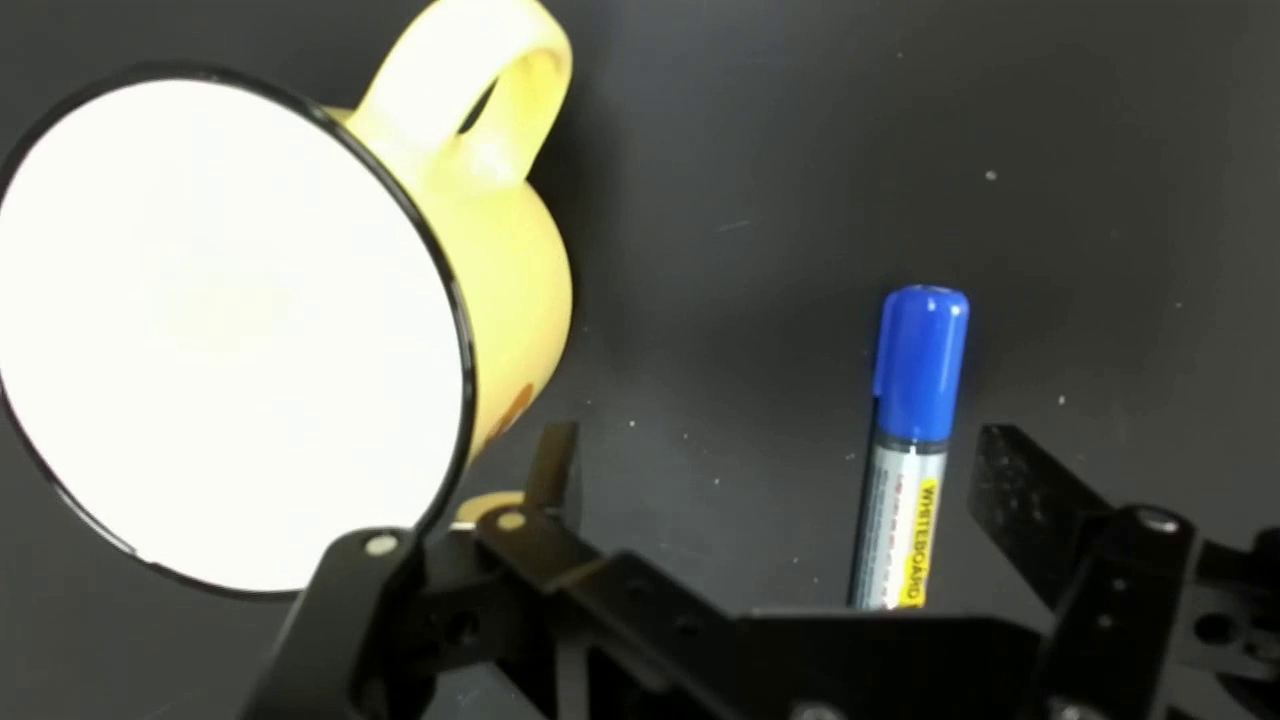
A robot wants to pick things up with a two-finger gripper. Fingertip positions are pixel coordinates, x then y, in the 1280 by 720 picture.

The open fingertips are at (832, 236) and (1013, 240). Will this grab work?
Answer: No

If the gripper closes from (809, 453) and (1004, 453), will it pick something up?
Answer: Yes

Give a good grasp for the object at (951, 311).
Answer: [[825, 445], [985, 460]]

